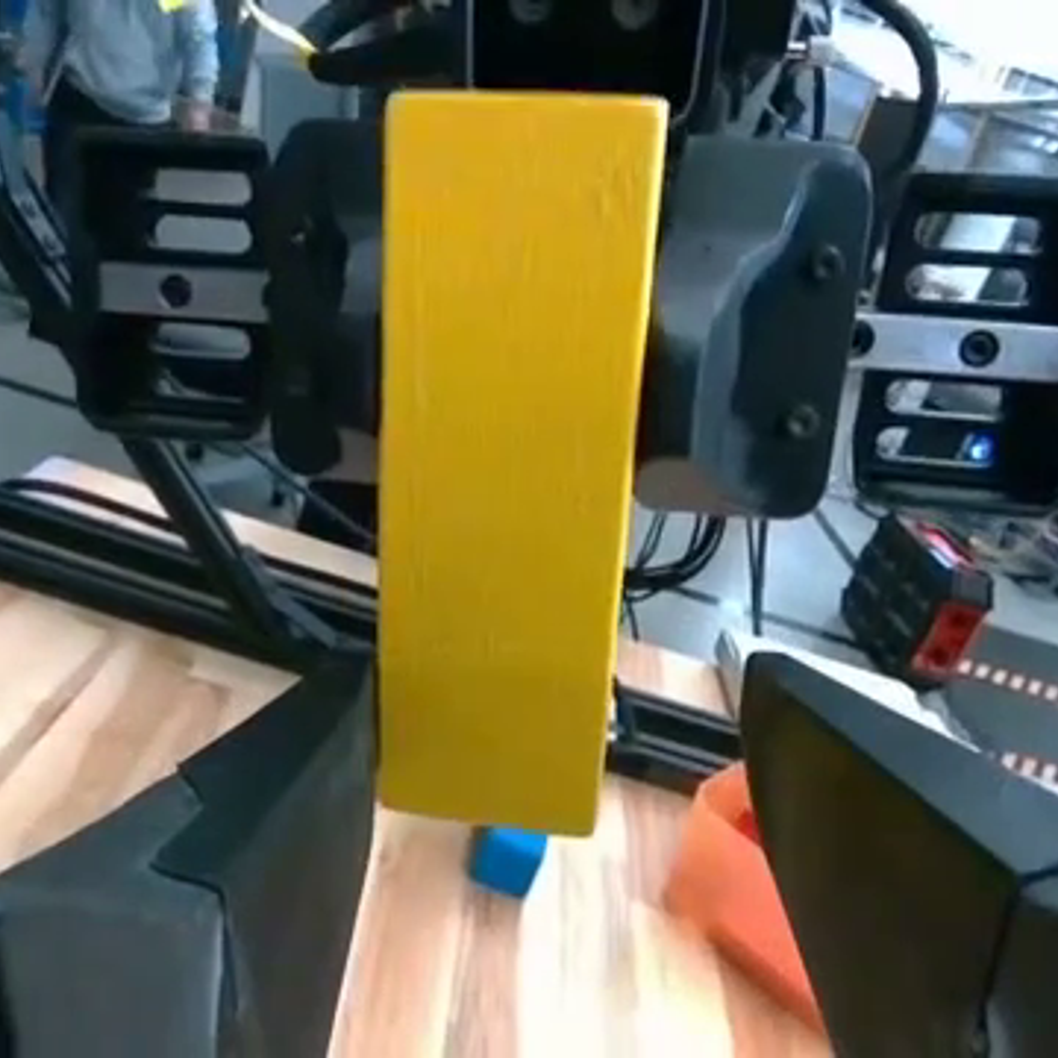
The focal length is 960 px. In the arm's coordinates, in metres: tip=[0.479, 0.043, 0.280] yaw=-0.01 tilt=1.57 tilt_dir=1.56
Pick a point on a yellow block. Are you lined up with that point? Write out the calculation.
Yellow block: pixel (521, 171)
Where the gripper would land if lowered vertically: (559, 698)
Error right in the image ≈ -0.022 m
Error up in the image ≈ 0.001 m
Image right, in the arm's axes = (cos(yaw), sin(yaw)) = (cos(-0.01), sin(-0.01)) = (1.000, -0.010)
Image up, in the arm's axes = (-sin(yaw), cos(yaw)) = (0.010, 1.000)
Move = error right * image right + error up * image up = -0.022 * (1.000, -0.010) + 0.001 * (0.010, 1.000) = (-0.022, 0.001) m
Target = tip + move = (0.479, 0.043) + (-0.022, 0.001) = (0.457, 0.044) m
Distance to move = sqrt((-0.022)^2 + 0.001^2) = 0.022 m
Lined up (within 0.02 m)? 0.022 >= 0.02, so no
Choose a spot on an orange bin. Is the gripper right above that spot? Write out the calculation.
Orange bin: pixel (724, 891)
Where the gripper would land if lowered vertically: (559, 698)
Error right in the image ≈ 0.192 m
Error up in the image ≈ 0.291 m (measured parallel to the ground, though from here the point appears below the landing spot)
Image right, in the arm's axes = (cos(yaw), sin(yaw)) = (cos(-0.01), sin(-0.01)) = (1.000, -0.010)
Image up, in the arm's axes = (-sin(yaw), cos(yaw)) = (0.010, 1.000)
Move = error right * image right + error up * image up = 0.192 * (1.000, -0.010) + 0.291 * (0.010, 1.000) = (0.195, 0.289) m
Target = tip + move = (0.479, 0.043) + (0.195, 0.289) = (0.674, 0.332) m
Distance to move = sqrt(0.195^2 + 0.289^2) = 0.349 m
Lined up (within 0.02 m)? 0.349 >= 0.02, so no
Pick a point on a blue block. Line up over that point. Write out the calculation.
Blue block: pixel (515, 853)
Where the gripper would land if lowered vertically: (559, 698)
Error right in the image ≈ 0.083 m (measured parallel to the ground, though from here the point appears left of the landing spot)
Error up in the image ≈ 0.284 m (measured parallel to the ground, though from here the point appears below the landing spot)
Image right, in the arm's axes = (cos(yaw), sin(yaw)) = (cos(-0.01), sin(-0.01)) = (1.000, -0.010)
Image up, in the arm's axes = (-sin(yaw), cos(yaw)) = (0.010, 1.000)
Move = error right * image right + error up * image up = 0.083 * (1.000, -0.010) + 0.284 * (0.010, 1.000) = (0.086, 0.283) m
Target = tip + move = (0.479, 0.043) + (0.086, 0.283) = (0.565, 0.326) m
Distance to move = sqrt(0.086^2 + 0.283^2) = 0.296 m
Lined up before moving (within 0.02 m)? 0.296 >= 0.02, so no
